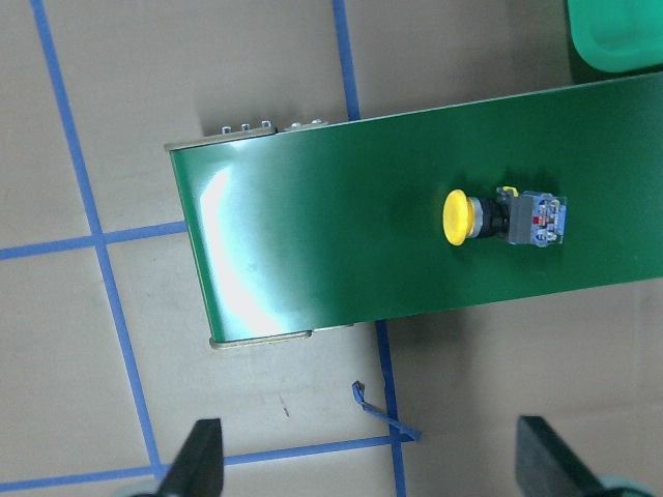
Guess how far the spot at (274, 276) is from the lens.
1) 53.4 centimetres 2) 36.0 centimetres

2)

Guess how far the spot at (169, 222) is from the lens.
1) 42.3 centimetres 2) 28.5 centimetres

1)

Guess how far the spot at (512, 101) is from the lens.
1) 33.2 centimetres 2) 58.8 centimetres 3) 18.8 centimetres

1)

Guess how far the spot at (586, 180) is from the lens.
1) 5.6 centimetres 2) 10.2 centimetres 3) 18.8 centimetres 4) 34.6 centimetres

4)

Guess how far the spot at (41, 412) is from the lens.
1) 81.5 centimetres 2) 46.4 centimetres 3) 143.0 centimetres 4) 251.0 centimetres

2)

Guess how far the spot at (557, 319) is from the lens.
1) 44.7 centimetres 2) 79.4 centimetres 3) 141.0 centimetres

1)

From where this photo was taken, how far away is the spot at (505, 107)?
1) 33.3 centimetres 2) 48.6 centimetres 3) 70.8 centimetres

1)

